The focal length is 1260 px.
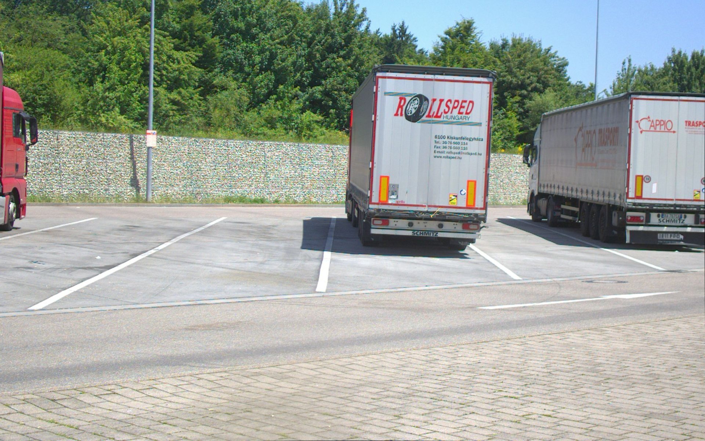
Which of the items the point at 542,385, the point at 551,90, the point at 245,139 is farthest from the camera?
the point at 551,90

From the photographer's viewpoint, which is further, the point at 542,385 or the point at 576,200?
the point at 576,200

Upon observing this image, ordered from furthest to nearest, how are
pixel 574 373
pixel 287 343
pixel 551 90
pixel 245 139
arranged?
pixel 551 90 > pixel 245 139 > pixel 287 343 > pixel 574 373

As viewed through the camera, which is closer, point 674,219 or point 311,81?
point 674,219

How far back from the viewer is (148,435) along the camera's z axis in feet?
23.3

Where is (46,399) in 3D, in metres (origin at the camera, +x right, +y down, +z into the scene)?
(-1.93, 1.16, 8.00)

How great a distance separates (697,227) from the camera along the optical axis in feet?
105

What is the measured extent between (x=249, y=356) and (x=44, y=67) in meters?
39.9

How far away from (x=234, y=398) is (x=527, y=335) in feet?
17.9

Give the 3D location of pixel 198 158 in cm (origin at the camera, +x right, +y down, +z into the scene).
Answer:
(-608, -229, 5034)

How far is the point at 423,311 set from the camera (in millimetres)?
15888

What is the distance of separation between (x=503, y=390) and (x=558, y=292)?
10.7m

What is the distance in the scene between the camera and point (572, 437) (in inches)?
293

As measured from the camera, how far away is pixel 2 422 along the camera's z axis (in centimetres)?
737

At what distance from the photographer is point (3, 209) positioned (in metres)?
28.0

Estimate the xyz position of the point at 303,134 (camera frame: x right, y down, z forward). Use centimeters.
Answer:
(-215, -370, 5739)

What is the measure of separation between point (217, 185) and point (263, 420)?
4355 cm

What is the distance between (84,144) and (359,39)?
736 inches

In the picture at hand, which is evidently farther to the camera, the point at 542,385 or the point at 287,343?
the point at 287,343

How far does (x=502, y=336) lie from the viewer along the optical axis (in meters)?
13.0

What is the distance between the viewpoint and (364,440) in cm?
716

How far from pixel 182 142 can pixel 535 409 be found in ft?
139

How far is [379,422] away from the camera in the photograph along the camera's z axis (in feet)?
25.3
